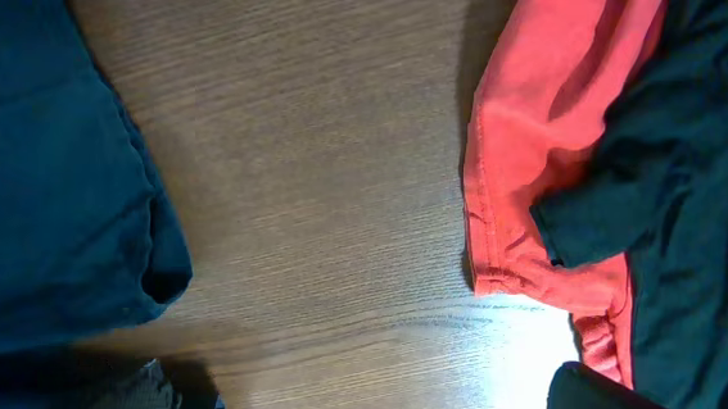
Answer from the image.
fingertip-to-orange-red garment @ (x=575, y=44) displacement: 104 millimetres right, then 70 millimetres up, then 147 millimetres forward
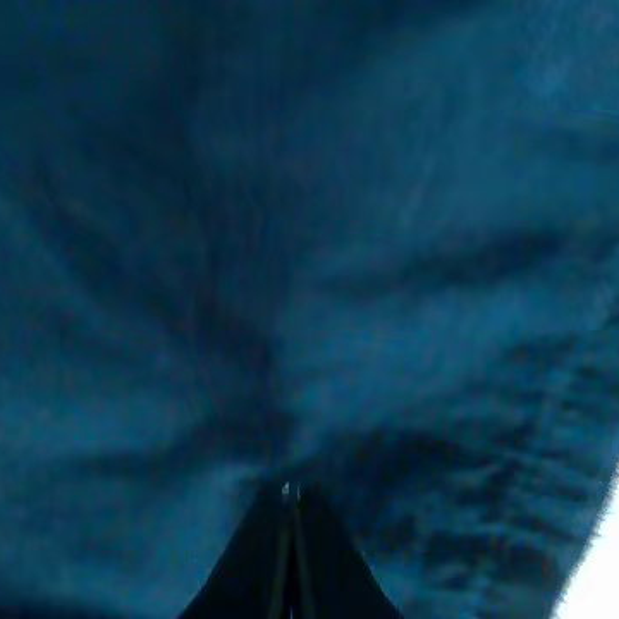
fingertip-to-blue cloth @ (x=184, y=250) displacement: 20 millimetres left, then 36 millimetres up, then 31 millimetres forward
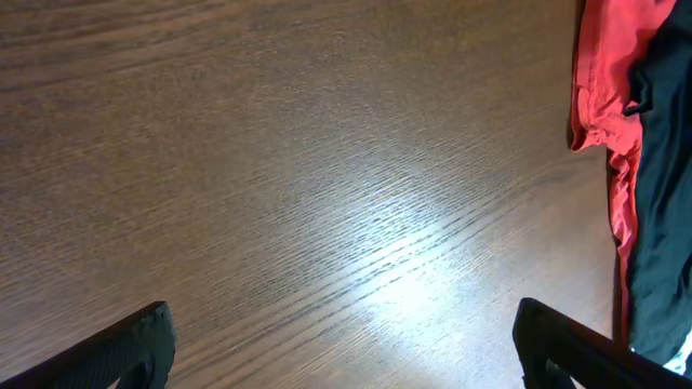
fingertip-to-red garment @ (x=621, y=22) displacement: 205 millimetres right, then 74 millimetres up, then 220 millimetres forward
